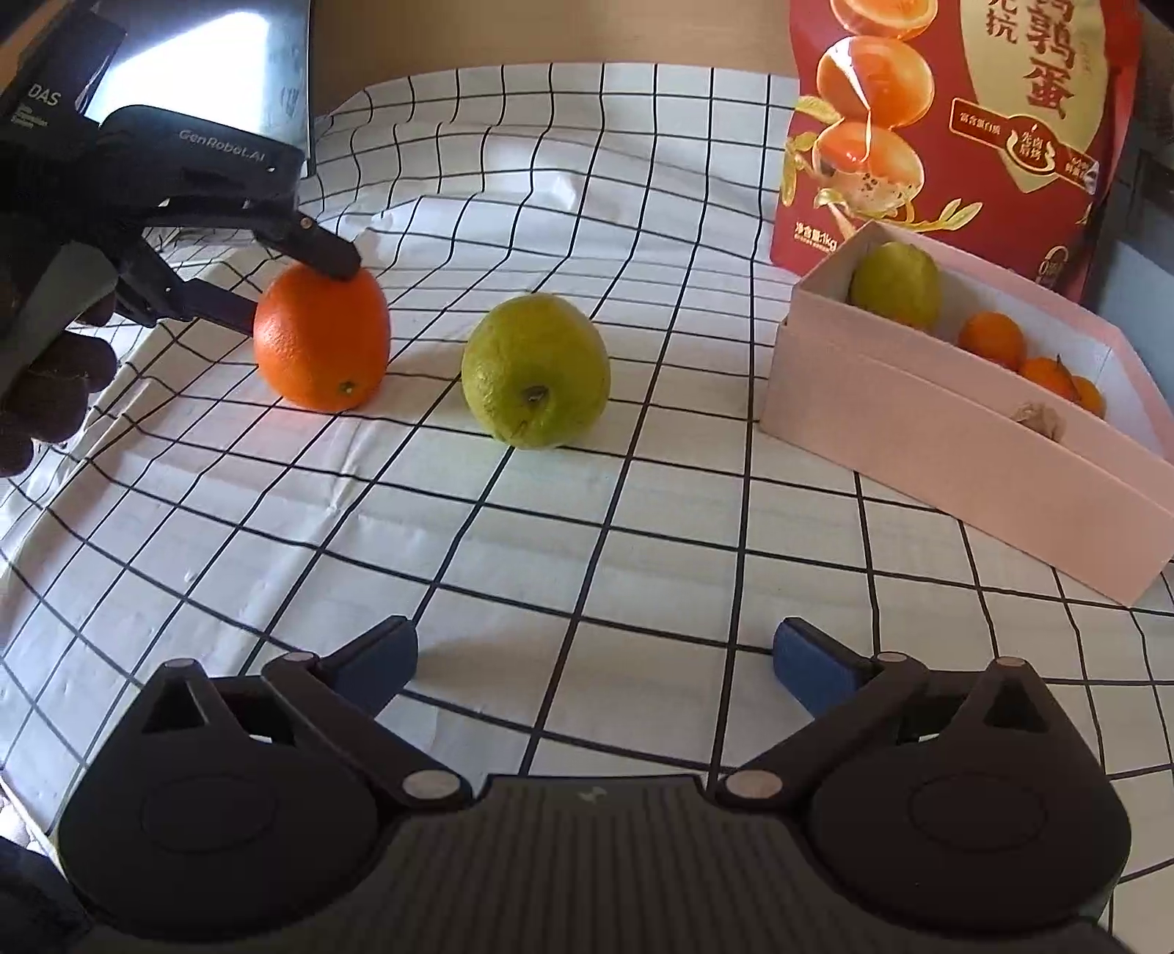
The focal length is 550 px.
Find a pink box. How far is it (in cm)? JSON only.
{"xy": [954, 456], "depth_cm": 17.6}
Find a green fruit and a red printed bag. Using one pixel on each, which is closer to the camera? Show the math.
Green fruit: pixel (536, 371), depth ≈ 18.5 cm
Red printed bag: pixel (954, 125), depth ≈ 23.2 cm
Comparison: 18.5 < 23.2
Answer: green fruit
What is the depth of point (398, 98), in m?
0.404
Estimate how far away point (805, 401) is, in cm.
20.6
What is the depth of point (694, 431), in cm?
22.8
